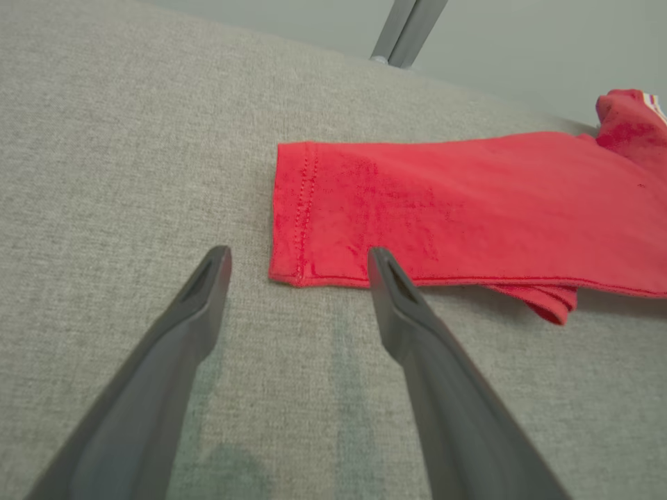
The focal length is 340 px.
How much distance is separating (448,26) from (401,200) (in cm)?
51.9

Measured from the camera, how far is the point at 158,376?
6.3 centimetres

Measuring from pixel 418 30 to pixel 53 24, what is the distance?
51.5cm

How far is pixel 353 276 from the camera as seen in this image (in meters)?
0.143

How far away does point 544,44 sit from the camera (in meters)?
0.567

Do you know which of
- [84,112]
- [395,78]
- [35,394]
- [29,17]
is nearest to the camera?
[35,394]

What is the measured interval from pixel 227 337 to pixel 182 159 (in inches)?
3.50

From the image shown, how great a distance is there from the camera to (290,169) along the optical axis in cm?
14.9

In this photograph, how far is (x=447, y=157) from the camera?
0.625 feet

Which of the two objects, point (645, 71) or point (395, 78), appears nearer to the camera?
point (395, 78)

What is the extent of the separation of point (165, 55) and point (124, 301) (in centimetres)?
16.2

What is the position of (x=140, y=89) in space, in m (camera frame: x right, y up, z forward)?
(-0.105, 0.088, 0.168)

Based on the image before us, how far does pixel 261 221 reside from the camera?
14.9cm

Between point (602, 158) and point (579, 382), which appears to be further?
point (602, 158)

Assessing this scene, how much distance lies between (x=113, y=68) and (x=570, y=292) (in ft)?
0.848

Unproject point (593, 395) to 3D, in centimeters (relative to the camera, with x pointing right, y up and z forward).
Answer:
(11.6, -6.5, 16.3)

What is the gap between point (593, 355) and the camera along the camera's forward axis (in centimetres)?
17.5

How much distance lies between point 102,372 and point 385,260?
97mm

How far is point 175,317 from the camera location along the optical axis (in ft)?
0.242

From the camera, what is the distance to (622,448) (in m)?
0.155

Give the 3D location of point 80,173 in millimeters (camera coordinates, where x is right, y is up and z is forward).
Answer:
(-109, 33, 131)

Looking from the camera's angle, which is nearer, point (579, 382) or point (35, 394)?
point (35, 394)

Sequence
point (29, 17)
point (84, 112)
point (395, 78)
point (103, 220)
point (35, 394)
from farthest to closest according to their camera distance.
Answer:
point (395, 78), point (29, 17), point (84, 112), point (103, 220), point (35, 394)
